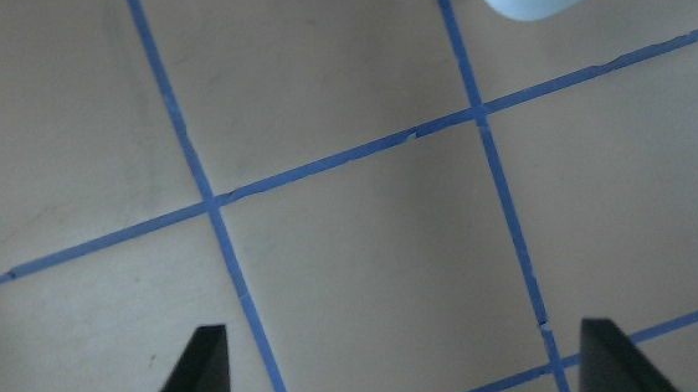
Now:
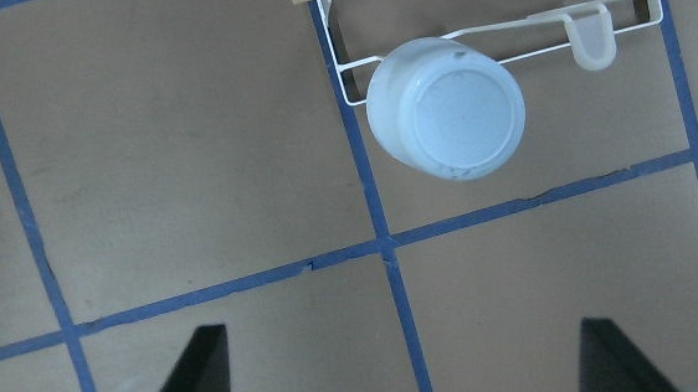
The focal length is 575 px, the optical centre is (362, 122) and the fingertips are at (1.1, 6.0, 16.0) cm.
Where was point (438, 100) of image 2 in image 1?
out of view
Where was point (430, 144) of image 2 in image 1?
out of view
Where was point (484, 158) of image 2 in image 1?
out of view
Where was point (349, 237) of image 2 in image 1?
[447, 107]
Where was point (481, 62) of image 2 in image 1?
out of view
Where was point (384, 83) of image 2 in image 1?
out of view
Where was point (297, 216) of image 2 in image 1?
[402, 90]
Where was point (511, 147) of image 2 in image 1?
out of view
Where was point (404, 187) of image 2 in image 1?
[493, 60]
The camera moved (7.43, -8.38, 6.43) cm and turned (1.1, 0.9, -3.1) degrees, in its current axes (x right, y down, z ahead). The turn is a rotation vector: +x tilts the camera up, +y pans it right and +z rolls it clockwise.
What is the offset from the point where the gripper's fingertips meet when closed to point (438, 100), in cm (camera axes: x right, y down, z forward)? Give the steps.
Match in image 1: out of view, so can't triangulate
Estimated depth ≈ 25.3 cm
Right of the camera = (x − centre x) × depth ÷ focal length = (438 − 362) × 25.3 ÷ 575 = 3.3 cm
Down from the camera = (y − centre y) × depth ÷ focal length = (100 − 122) × 25.3 ÷ 575 = -1.0 cm
Offset = (right, down, depth) − fingertips = (3.3, -1.0, 25.3) − (1.1, 6.0, 16.0) = (2.2, -7.0, 9.3) cm
Between the fingers? no
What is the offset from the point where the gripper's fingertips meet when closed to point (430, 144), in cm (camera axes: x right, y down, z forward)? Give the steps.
Match in image 1: out of view, so can't triangulate
Estimated depth ≈ 25.4 cm
Right of the camera = (x − centre x) × depth ÷ focal length = (430 − 362) × 25.4 ÷ 575 = 3.0 cm
Down from the camera = (y − centre y) × depth ÷ focal length = (144 − 122) × 25.4 ÷ 575 = 1.0 cm
Offset = (right, down, depth) − fingertips = (3.0, 1.0, 25.4) − (1.1, 6.0, 16.0) = (1.9, -5.0, 9.4) cm
Between the fingers? no
